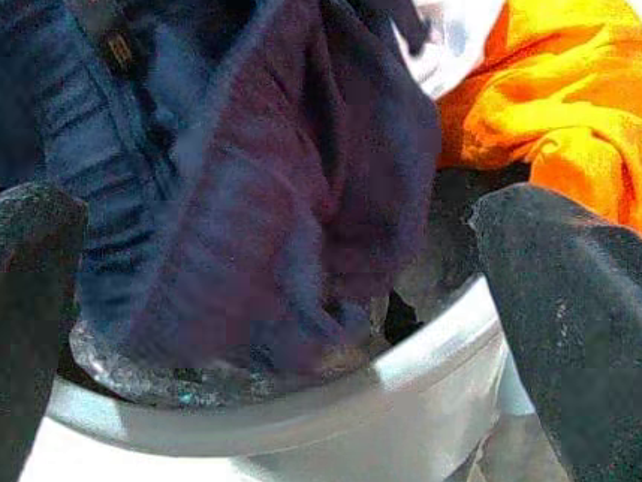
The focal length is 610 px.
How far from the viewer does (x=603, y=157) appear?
0.696 ft

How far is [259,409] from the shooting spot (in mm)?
189

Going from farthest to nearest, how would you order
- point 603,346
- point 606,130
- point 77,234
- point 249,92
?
point 606,130
point 249,92
point 77,234
point 603,346

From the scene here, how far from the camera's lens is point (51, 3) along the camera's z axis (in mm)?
172

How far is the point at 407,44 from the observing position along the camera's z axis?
0.221m

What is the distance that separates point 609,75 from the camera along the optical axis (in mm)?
235

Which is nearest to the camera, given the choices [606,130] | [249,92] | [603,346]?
[603,346]

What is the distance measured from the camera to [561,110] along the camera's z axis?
23.2cm

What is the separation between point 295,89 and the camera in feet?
0.503

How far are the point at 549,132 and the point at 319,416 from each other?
133 millimetres

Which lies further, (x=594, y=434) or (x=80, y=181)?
(x=80, y=181)

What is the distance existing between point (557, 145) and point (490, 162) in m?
0.034

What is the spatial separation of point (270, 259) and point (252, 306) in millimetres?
13

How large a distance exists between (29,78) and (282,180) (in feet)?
0.295

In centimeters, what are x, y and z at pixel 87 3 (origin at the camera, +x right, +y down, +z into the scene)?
(-6.7, -6.8, 16.5)

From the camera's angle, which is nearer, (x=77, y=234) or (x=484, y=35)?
(x=77, y=234)

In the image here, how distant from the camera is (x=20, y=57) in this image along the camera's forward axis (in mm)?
174

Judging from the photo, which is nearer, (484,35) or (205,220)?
(205,220)

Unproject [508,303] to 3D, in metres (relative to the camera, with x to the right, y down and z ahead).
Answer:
(0.028, 0.009, 0.096)

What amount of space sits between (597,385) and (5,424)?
6.9 centimetres

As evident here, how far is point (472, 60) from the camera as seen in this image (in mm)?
229

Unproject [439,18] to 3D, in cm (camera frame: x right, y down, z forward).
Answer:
(4.5, -8.6, 23.2)

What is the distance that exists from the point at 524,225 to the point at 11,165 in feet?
0.585
